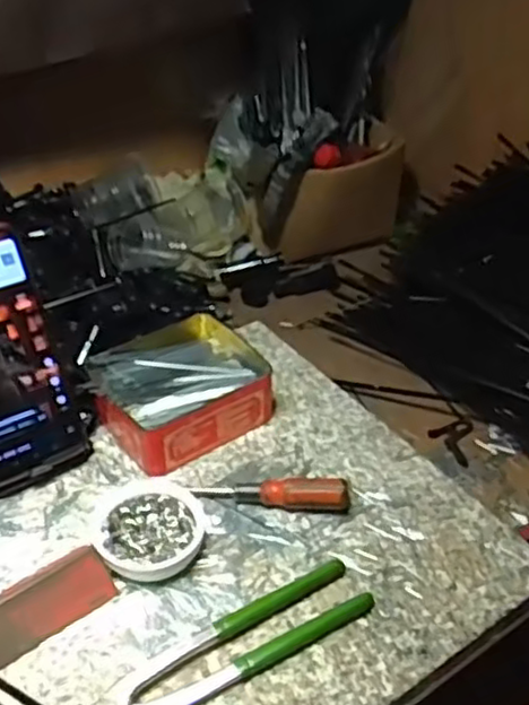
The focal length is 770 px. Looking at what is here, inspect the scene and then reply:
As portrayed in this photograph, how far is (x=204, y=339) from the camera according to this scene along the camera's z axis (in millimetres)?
671

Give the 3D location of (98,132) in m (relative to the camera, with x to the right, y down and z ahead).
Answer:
(-0.188, -0.245, 0.920)

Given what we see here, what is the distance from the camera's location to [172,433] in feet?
1.829

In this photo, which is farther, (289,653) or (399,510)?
(399,510)

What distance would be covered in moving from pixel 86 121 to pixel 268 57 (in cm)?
24.1

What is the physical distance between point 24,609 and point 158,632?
84mm

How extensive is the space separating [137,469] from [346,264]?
0.353 meters

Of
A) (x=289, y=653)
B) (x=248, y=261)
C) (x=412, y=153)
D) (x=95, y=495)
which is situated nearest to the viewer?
(x=289, y=653)

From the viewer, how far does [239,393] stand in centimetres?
60.4

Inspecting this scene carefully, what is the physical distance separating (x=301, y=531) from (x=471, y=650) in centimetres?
13.9

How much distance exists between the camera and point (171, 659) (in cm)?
45.0

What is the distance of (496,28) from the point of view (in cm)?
81.7

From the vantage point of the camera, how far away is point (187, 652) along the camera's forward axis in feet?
1.486

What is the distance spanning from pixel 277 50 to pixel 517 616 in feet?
1.865

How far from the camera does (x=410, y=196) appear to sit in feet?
3.077

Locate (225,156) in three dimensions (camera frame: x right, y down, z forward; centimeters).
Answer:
(-3.9, -19.6, 82.1)

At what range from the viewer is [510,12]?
0.802 m

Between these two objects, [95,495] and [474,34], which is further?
[474,34]

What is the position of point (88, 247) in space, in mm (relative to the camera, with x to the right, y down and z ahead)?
(-167, -97, 758)

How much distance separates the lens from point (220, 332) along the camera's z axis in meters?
0.658

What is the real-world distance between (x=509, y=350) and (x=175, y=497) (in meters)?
0.336

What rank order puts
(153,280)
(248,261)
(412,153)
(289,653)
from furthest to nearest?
(412,153) → (248,261) → (153,280) → (289,653)

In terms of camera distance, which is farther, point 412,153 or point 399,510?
point 412,153
